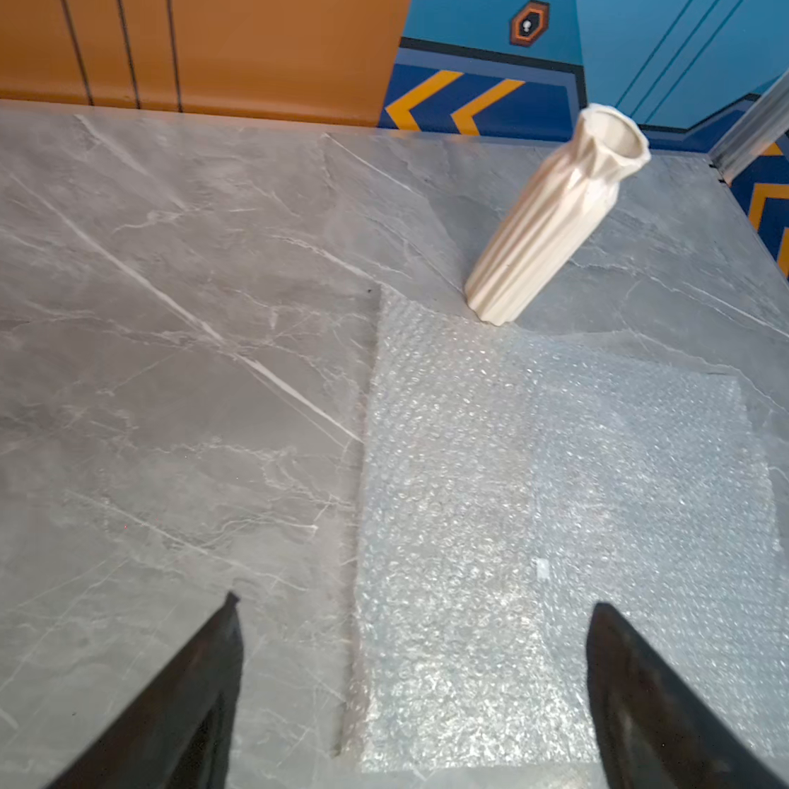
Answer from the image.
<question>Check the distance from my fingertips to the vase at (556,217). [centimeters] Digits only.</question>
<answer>29.9</answer>
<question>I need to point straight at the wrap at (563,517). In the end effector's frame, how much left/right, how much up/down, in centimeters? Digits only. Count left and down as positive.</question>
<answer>-11.3, 18.7</answer>
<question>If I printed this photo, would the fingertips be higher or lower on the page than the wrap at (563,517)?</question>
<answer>lower</answer>
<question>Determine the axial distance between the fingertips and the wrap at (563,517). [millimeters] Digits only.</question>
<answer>225</answer>
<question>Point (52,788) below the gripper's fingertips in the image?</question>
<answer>yes</answer>
